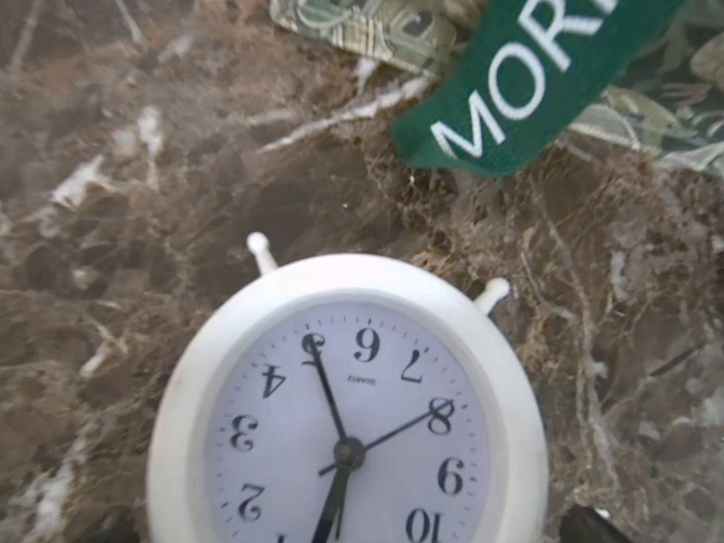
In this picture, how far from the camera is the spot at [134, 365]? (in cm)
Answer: 12.9 centimeters.
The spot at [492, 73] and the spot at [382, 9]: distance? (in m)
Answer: 0.049 meters.
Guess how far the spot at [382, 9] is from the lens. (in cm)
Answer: 14.9 centimeters.
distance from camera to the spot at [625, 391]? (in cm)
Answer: 13.7 centimeters.
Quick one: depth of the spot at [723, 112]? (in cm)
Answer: 13.7 centimeters.
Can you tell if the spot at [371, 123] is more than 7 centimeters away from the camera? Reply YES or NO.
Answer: YES.
